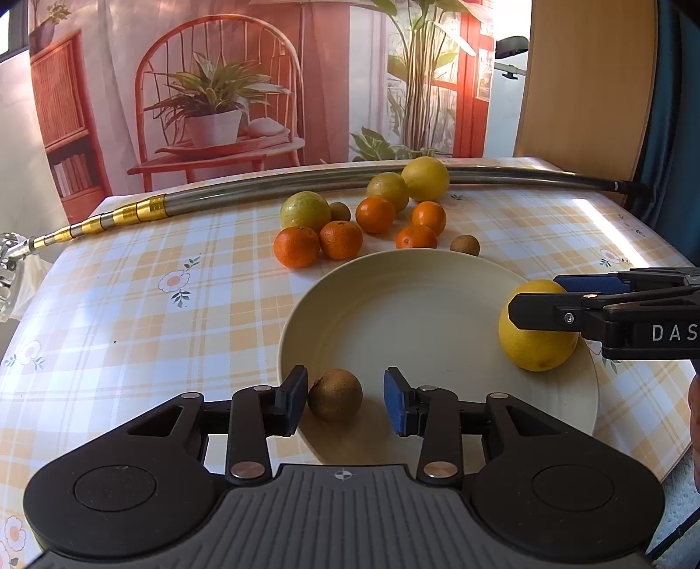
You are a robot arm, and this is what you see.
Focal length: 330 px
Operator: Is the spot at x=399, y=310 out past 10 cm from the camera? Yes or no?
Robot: yes
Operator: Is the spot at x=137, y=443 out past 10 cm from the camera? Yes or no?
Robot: no
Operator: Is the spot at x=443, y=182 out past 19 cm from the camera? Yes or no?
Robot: yes
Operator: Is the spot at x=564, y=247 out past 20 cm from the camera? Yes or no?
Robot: yes
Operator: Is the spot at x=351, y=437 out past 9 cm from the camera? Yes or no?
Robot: yes
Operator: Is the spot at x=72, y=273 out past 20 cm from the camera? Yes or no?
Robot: yes
